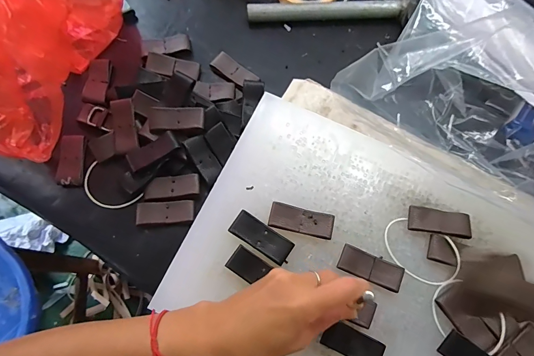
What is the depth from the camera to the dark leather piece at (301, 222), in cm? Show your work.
Edges: (269, 213), (333, 228)
Real span across the view ≈ 6.6 cm
Span in pixels = √((333 - 269)² + (228 - 213)²) = 66 px
Focal length ≈ 330 px
Distance = focal length × real span / span in pixels = 330 × 6.6 / 66 = 33.0 cm
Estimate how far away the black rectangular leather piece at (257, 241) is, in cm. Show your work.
Edges: (234, 219), (288, 256)
Real span across the view ≈ 6.4 cm
Span in pixels = √((288 - 234)² + (256 - 219)²) = 65 px
Distance = focal length × real span / span in pixels = 330 × 6.4 / 65 = 32.5 cm
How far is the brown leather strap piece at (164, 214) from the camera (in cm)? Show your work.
Edges: (135, 214), (194, 211)
Real span across the view ≈ 6.5 cm
Span in pixels = √((194 - 135)² + (214 - 211)²) = 59 px
Distance = focal length × real span / span in pixels = 330 × 6.5 / 59 = 36.4 cm
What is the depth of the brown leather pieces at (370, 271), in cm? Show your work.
Edges: (340, 255), (401, 281)
Real span across the view ≈ 6.6 cm
Span in pixels = √((401 - 340)² + (281 - 255)²) = 66 px
Distance = focal length × real span / span in pixels = 330 × 6.6 / 66 = 33.0 cm
